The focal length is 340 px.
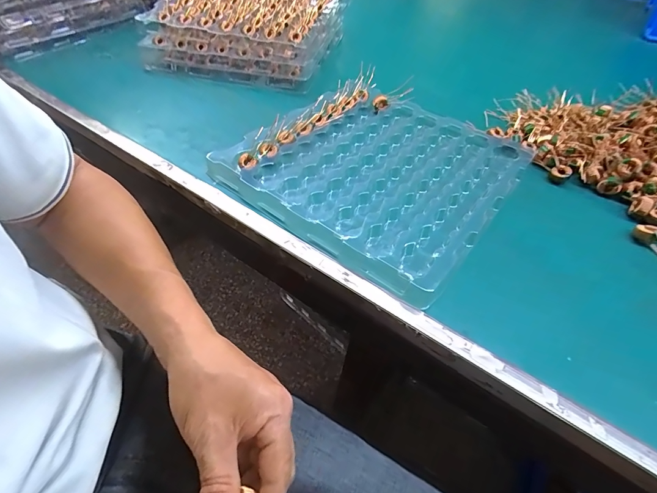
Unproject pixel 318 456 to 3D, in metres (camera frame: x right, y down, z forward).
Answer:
(-0.009, 0.177, 0.290)

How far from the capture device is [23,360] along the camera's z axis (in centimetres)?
20.3

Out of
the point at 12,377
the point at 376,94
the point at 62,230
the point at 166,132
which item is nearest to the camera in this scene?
the point at 12,377

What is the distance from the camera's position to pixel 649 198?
0.374 m

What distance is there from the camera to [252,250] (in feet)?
1.188

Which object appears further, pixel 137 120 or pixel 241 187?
pixel 137 120

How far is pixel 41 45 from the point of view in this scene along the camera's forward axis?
23.35 inches

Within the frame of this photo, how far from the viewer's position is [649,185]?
386 millimetres

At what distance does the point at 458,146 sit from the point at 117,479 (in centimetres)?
47.4

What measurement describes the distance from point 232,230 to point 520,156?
0.362 metres

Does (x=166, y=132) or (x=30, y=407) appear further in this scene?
(x=166, y=132)

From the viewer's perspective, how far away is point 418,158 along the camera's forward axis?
436mm

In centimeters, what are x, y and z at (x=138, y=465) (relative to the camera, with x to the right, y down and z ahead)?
(-14.3, 16.5, 25.7)

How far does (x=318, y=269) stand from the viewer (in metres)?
0.313

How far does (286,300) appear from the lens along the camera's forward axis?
1.060m

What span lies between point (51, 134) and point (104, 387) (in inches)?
8.22

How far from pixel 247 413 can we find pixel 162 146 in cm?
35.0

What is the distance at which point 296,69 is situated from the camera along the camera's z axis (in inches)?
21.37

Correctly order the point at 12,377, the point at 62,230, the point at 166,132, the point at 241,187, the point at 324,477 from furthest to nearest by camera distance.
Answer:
the point at 166,132 → the point at 241,187 → the point at 62,230 → the point at 324,477 → the point at 12,377

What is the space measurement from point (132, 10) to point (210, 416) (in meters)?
0.806

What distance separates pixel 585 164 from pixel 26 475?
0.581 metres

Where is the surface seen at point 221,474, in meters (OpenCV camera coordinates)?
(-0.066, 0.141, 0.211)

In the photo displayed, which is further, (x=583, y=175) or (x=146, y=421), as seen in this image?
(x=583, y=175)
